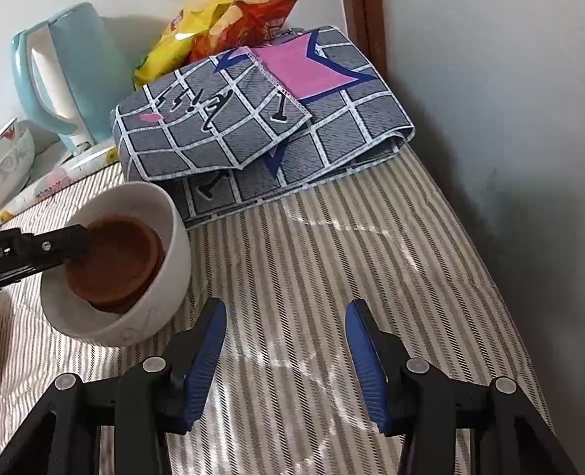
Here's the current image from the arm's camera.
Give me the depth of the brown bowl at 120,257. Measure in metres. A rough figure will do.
0.19 metres
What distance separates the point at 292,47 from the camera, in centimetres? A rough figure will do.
27 centimetres
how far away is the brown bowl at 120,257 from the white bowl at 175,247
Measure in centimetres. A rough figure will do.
5 centimetres
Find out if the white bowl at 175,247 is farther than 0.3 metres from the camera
No
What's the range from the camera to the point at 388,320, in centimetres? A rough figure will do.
18 centimetres
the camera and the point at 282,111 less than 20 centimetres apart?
No
